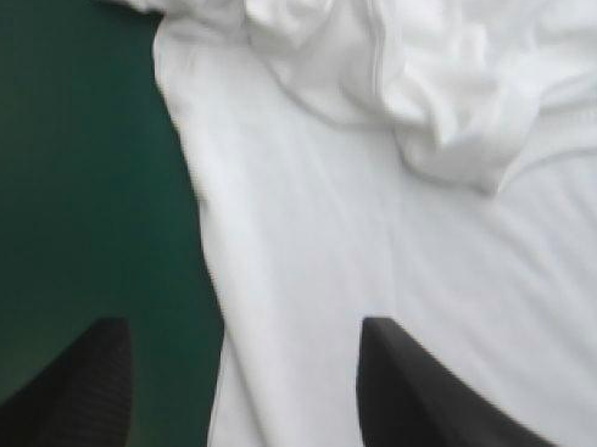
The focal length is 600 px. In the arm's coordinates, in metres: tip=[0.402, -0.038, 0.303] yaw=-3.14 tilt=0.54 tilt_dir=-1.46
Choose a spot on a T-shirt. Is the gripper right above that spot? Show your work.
T-shirt: pixel (357, 85)
Spot straight below the gripper: (273, 324)
Error right in the image ~ 0.055 m
Error up in the image ~ 0.137 m
Image right, in the arm's axes = (cos(yaw), sin(yaw)) = (cos(-3.14), sin(-3.14)) = (-1.000, -0.002)
Image up, in the arm's axes = (-sin(yaw), cos(yaw)) = (0.002, -1.000)
Move = error right * image right + error up * image up = 0.055 * (-1.000, -0.002) + 0.137 * (0.002, -1.000) = (-0.055, -0.137) m
Goal = tip + move = (0.402, -0.038) + (-0.055, -0.137) = (0.347, -0.175) m
Distance to move = sqrt((-0.055)**2 + (-0.137)**2) = 0.148 m
Lined up (within 0.02 m)? 0.148 >= 0.02, so no
